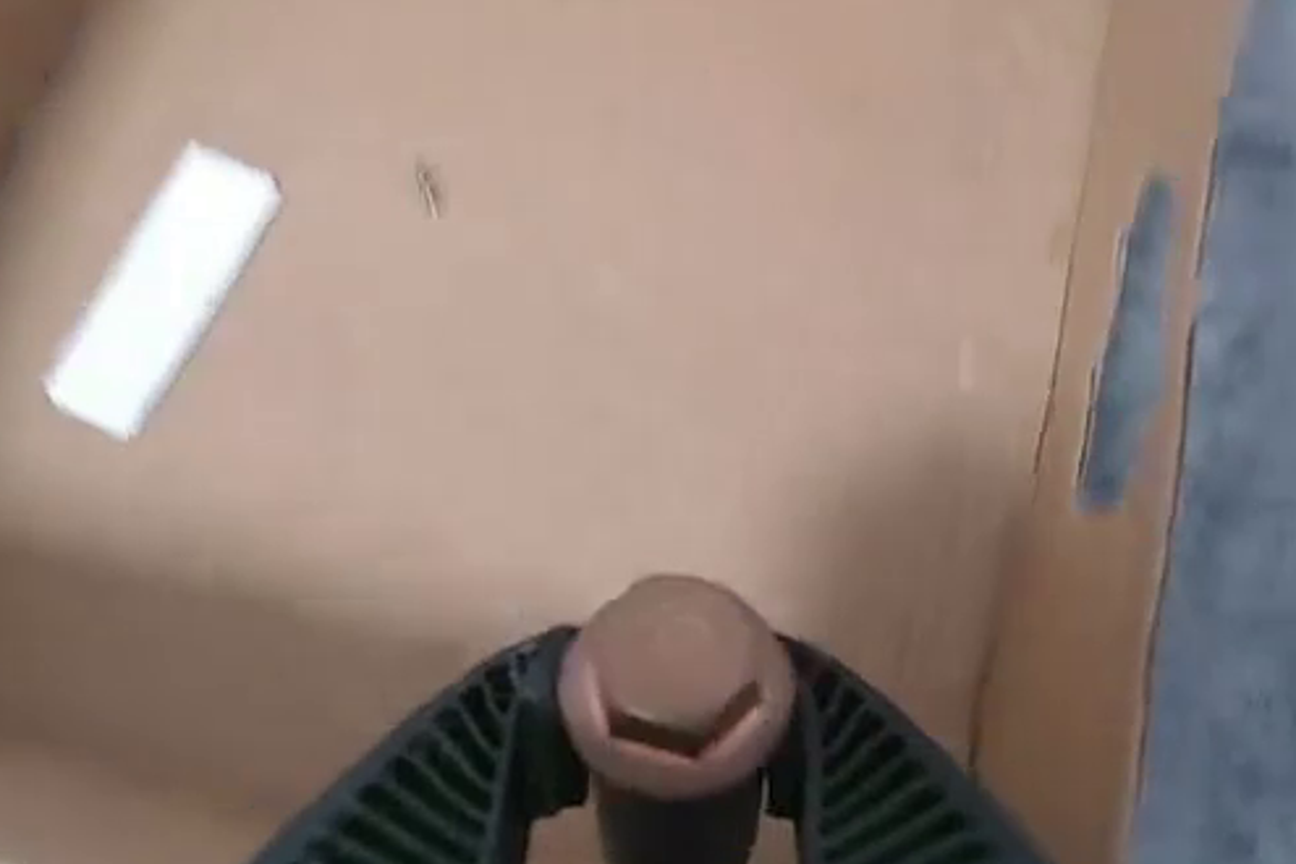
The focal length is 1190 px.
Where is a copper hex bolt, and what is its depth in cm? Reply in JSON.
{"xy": [676, 684], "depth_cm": 10.3}
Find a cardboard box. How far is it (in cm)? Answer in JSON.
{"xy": [794, 132], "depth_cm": 20.5}
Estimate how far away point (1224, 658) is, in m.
0.181
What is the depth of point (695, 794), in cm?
10.5
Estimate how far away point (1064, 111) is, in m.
0.203
